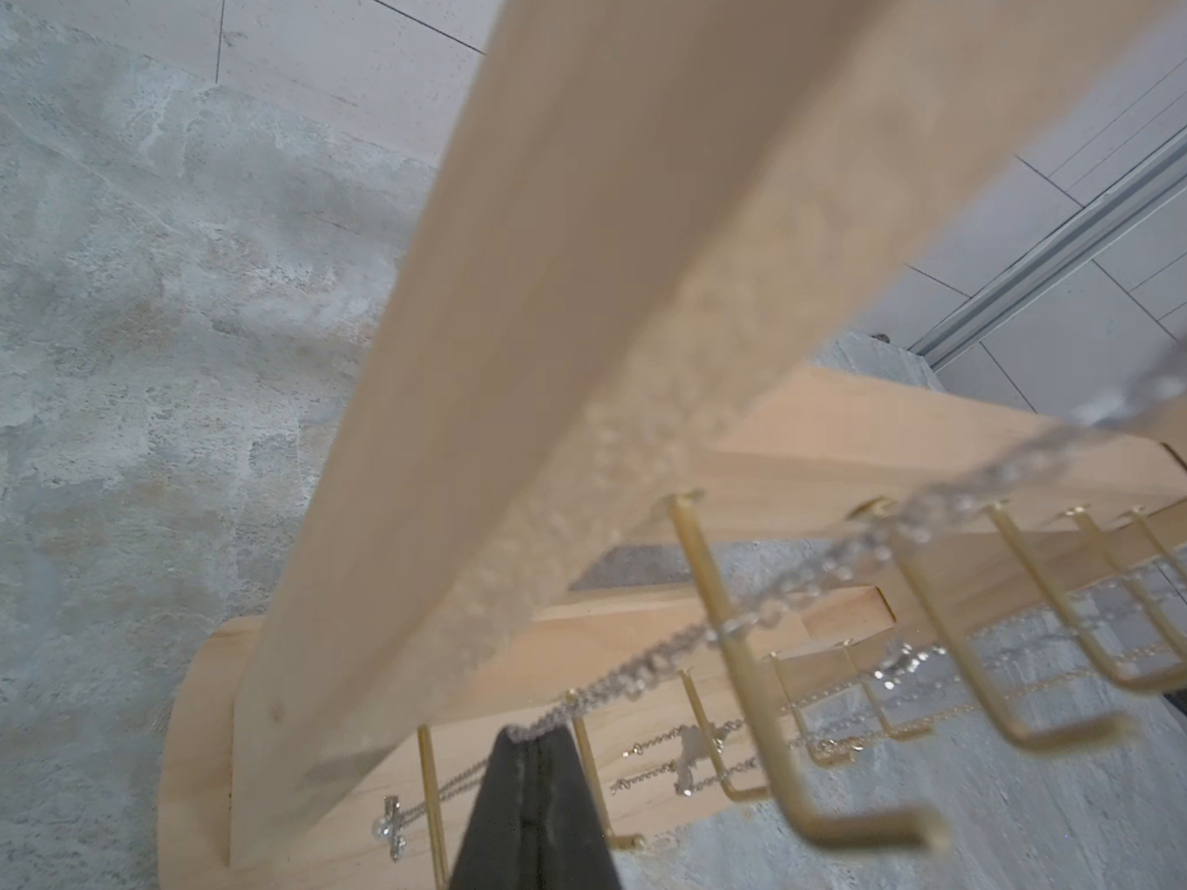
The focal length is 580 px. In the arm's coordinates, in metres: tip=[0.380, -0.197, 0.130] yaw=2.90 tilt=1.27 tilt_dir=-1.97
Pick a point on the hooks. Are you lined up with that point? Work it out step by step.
Hooks: at (768, 734)
Spot straight below the gripper: (354, 865)
Gap right in the image ≈ -0.003 m
Gap up in the image ≈ -0.013 m (measured in the arm's xy plane; from this camera angle, the point appears above the landing spot)
Image right, in the arm's axes = (cos(yaw), sin(yaw)) = (cos(2.90), sin(2.90)) = (-0.971, 0.239)
Image up, in the arm's axes = (-sin(yaw), cos(yaw)) = (-0.239, -0.971)
Move = gap right × image right + gap up × image up = -0.003 × (-0.971, 0.239) + (-0.013) × (-0.239, -0.971) = (0.006, 0.012) m
New position = tip + move = (0.380, -0.197) + (0.006, 0.012) = (0.386, -0.185) m
Length of the move = √(0.006² + 0.012²) = 0.013 m
Lined up (within 0.02 m)? 0.013 < 0.02, so yes
